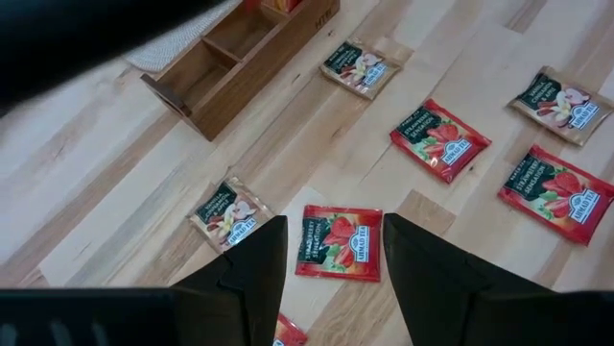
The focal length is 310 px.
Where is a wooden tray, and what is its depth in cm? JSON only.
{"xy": [214, 96], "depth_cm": 31.9}
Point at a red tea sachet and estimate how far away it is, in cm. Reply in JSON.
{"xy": [549, 188], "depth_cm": 27.7}
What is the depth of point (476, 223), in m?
0.28
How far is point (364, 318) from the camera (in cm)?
26.3
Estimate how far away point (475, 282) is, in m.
0.06
